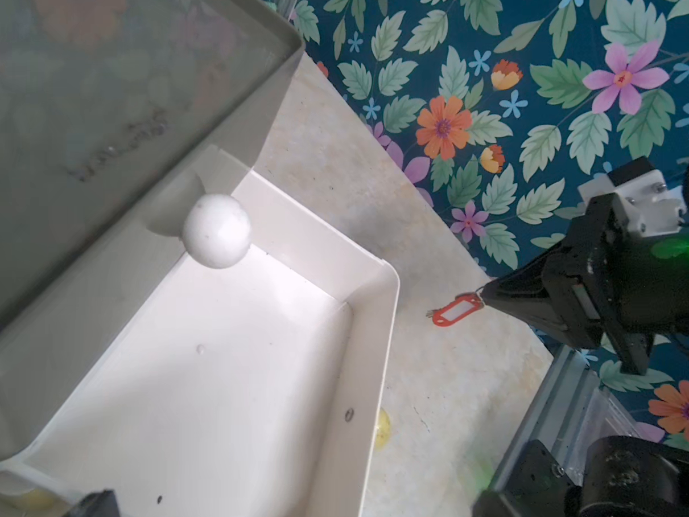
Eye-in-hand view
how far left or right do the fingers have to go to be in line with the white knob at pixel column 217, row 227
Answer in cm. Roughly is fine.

left: 3 cm

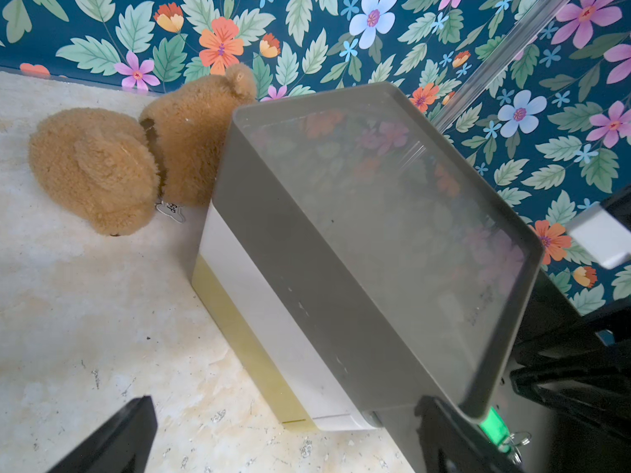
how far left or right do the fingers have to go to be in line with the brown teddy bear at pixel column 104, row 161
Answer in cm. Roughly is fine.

left: 16 cm

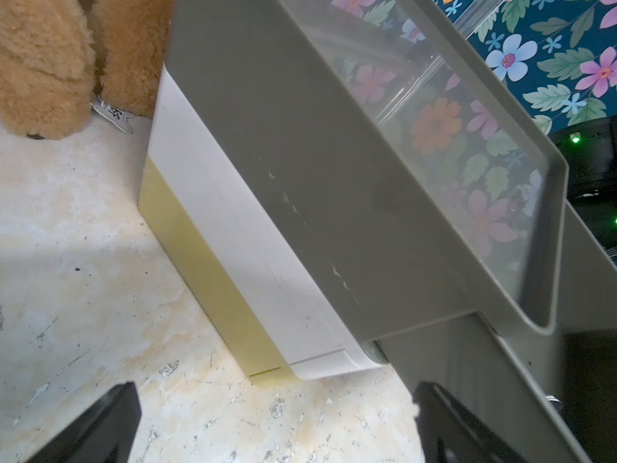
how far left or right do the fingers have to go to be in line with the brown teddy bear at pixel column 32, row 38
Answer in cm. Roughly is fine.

left: 16 cm

